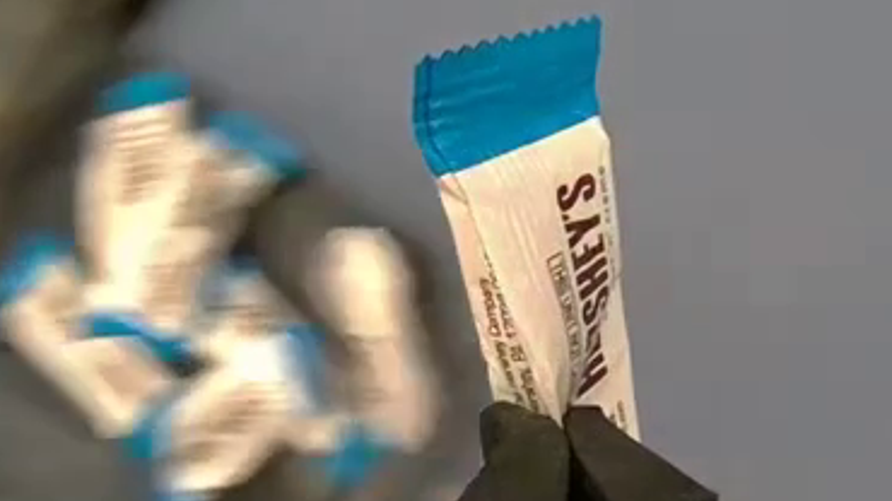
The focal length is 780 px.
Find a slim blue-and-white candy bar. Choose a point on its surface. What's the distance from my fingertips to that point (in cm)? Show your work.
Where the fingertips would meet: at (558, 457), depth ≈ 11.0 cm
Slim blue-and-white candy bar: at (505, 116), depth ≈ 8.6 cm
Forward = object depth - fingertip depth = 8.6 - 11.0 = -2.4 cm
Right of the fingertips ≈ -0.8 cm
Down from the fingertips ≈ -4.2 cm
Total distance = √(forward² + right² + down²) = √((-2.4)² + (-0.8)² + (-4.2)²) = 4.9 cm
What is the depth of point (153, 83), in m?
0.28
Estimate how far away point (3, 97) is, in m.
0.30
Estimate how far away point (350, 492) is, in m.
0.26
